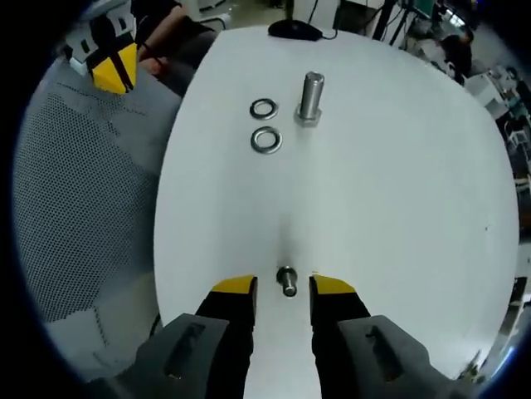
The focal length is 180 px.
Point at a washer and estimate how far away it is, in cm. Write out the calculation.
Position in the image: (264, 150)
Edges: (250, 140), (281, 140)
Size in pixels = 281 - 250 = 31 px
Physical size ≈ 3.6 cm
Depth = focal length · physical size / size in pixels = 180 · 3.6 / 31 = 20.9 cm
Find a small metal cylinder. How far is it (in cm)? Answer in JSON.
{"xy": [314, 81], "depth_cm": 13.5}
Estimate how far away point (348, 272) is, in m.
0.167
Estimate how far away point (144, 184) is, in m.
0.195
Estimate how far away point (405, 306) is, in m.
0.153
